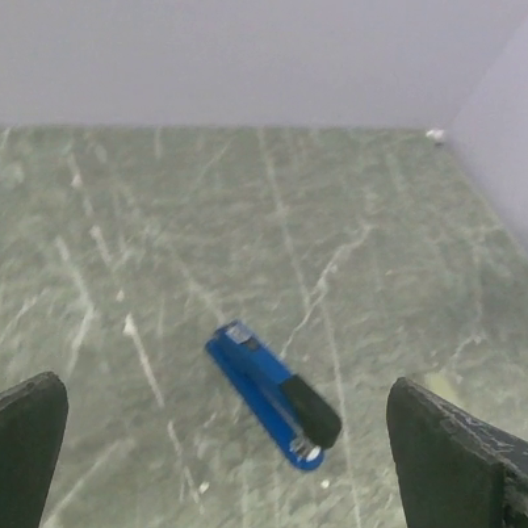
The actual length of the blue stapler @ x=300, y=420 is close to 5.7 inches.
